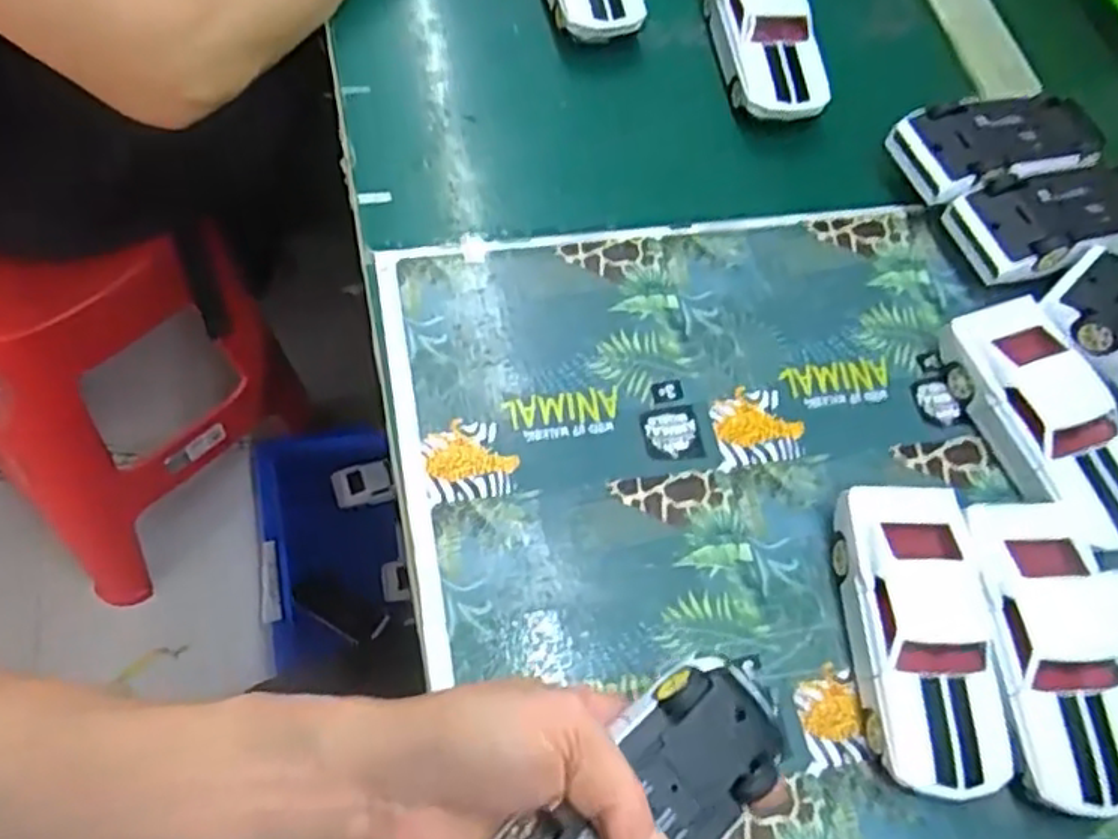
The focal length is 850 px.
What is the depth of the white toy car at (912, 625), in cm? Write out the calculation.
Endpoints: (892, 485), (953, 801)
Actual size ≈ 13.9 cm
Apparent size = √((953 - 892)² + (801 - 485)²) = 322 px
Depth = focal length × actual size / apparent size = 850 × 13.9 / 322 = 36.7 cm
